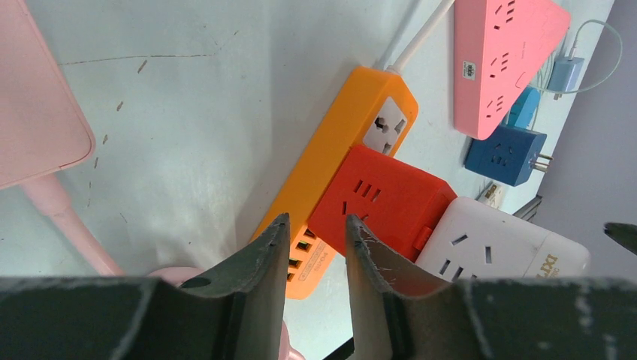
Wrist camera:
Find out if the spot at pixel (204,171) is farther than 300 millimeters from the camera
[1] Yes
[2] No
2
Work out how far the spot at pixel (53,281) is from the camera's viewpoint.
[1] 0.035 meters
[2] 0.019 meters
1
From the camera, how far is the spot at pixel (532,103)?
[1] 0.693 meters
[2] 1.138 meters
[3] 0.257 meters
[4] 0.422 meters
4
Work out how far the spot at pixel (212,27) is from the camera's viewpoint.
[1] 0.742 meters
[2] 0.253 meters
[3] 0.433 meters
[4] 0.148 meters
4
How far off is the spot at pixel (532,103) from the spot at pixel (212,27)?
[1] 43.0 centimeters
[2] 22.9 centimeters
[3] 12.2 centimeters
1
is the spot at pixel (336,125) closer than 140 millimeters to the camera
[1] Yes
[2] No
2
